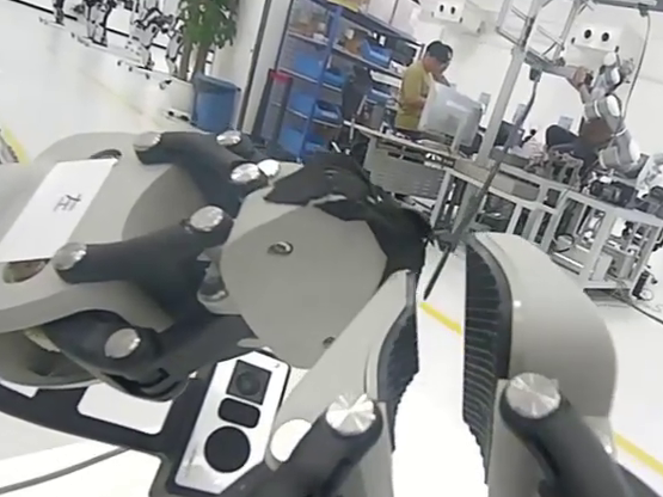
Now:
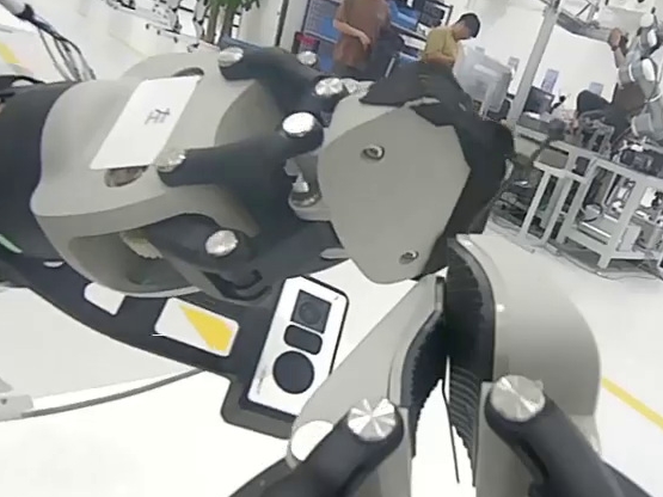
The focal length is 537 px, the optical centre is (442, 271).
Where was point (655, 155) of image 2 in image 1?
[623, 187]
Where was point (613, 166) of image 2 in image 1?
[583, 198]
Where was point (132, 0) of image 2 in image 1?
[103, 37]
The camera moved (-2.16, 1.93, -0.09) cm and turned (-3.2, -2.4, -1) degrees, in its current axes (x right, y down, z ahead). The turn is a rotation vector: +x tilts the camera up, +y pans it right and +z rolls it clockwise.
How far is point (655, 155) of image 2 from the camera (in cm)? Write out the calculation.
Match in image 1: (623, 187)
Lens distortion: small
Without the rotation = (623, 187) rotated by (3.2, 2.4, 1) degrees = (652, 158)
Shift in x = 652 - 655 = -3 px, too small to triangulate
Depth ≈ 417.5 cm
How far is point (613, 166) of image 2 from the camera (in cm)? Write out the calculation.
Match in image 1: (583, 198)
Lens distortion: small
Without the rotation = (583, 198) rotated by (3.2, 2.4, 1) degrees = (610, 169)
Shift in x = 610 - 613 = -3 px, too small to triangulate
Depth ≈ 397.4 cm
